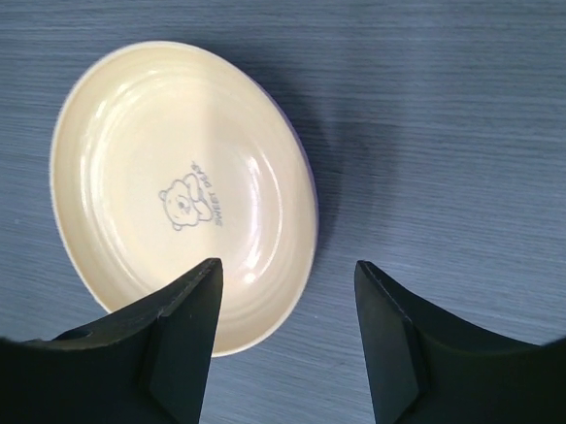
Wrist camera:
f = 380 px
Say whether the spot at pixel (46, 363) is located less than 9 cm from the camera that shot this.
yep
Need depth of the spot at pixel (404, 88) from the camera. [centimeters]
It's 21.0 cm away.
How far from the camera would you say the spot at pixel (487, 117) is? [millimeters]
I'd estimate 199 mm.
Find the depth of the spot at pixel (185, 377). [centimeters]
It's roughly 9.9 cm from the lens.
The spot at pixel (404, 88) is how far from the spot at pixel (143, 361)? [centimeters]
Close to 19.3 cm.
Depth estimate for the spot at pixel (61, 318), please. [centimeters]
34.6 cm or so.
